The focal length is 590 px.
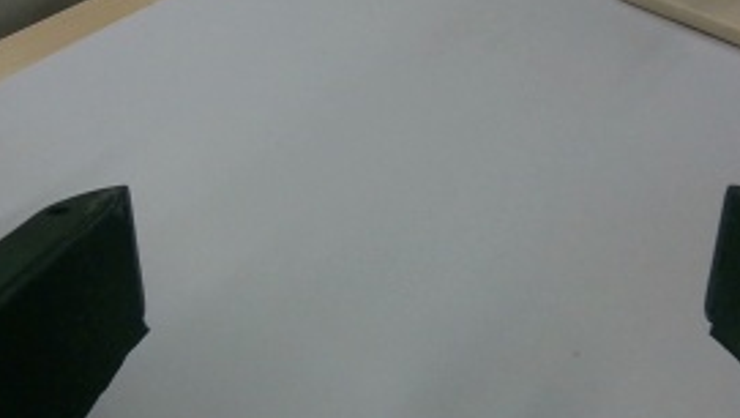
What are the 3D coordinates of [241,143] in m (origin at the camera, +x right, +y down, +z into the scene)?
(-0.066, -0.034, 0.303)

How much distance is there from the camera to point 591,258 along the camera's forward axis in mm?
238

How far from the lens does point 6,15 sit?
1.919 m

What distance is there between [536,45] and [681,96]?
8.5 centimetres

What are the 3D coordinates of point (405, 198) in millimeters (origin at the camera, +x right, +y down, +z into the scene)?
(16, -5, 268)

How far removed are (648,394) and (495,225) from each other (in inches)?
3.37

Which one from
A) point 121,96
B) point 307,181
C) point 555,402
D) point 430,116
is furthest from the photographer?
point 121,96

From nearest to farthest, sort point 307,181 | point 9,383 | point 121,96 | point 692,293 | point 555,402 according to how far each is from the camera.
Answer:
point 9,383 → point 555,402 → point 692,293 → point 307,181 → point 121,96

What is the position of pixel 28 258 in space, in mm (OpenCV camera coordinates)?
(-40, 6, 69)

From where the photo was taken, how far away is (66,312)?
0.241 ft

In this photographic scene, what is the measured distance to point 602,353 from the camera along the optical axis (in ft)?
0.689

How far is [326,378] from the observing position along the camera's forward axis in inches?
8.38

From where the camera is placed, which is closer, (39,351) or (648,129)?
(39,351)

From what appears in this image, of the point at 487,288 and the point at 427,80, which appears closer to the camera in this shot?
the point at 487,288

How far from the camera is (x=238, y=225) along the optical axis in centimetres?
26.4

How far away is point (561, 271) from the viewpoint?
23.4 centimetres

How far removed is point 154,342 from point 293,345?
0.053 m

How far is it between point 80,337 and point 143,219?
0.207 m

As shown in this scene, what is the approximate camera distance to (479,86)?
0.318m

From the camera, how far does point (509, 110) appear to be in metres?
0.303

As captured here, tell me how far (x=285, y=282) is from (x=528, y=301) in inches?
3.75

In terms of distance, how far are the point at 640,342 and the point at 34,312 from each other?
19.9 cm
